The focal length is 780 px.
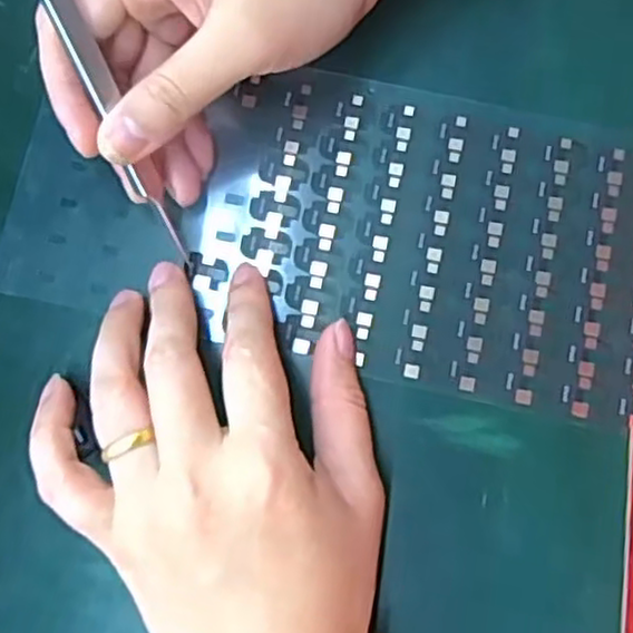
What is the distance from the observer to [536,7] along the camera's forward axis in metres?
0.30

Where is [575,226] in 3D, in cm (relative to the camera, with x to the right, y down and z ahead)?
(9.9, -3.5, 29.6)

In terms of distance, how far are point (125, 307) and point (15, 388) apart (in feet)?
0.18

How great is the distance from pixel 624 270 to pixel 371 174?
4.02 inches

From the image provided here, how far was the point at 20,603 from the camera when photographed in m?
0.29

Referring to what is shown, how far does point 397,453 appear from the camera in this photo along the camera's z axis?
291 millimetres

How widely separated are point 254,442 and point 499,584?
0.11 meters

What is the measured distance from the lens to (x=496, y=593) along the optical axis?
288mm

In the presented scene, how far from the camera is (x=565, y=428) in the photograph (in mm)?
292

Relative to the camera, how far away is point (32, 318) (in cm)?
29.8

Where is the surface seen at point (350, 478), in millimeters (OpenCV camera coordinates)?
(11, 51, 263)

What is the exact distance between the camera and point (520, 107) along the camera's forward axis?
300 mm

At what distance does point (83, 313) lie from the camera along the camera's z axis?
29.9 cm

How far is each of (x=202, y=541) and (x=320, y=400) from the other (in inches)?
2.54

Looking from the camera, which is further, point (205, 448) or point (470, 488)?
point (470, 488)

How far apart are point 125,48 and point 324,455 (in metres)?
0.16

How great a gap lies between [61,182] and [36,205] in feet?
0.04

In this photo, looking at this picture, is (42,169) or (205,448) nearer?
(205,448)

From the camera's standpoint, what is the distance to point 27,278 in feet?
0.98

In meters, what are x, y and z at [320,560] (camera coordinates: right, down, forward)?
(0.001, 0.069, 0.240)
